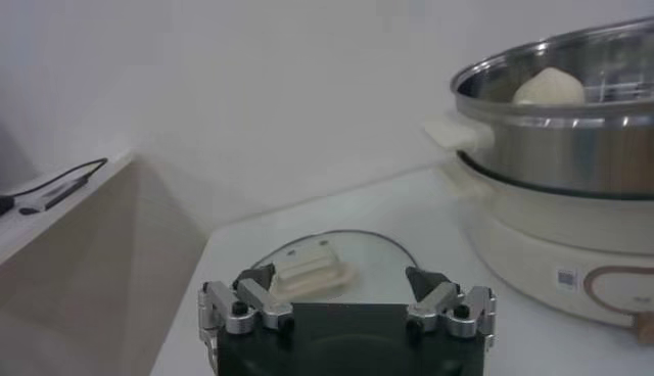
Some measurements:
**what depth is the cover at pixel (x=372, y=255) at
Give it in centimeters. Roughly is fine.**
Approx. 49 cm

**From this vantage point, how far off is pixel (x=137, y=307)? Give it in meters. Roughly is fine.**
Approx. 0.80 m

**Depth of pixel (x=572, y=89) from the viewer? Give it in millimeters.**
Approx. 369 mm

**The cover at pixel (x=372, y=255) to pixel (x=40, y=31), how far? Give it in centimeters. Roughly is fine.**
Approx. 65 cm

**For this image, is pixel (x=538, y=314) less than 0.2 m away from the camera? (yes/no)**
No

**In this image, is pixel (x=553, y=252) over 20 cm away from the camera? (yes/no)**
Yes

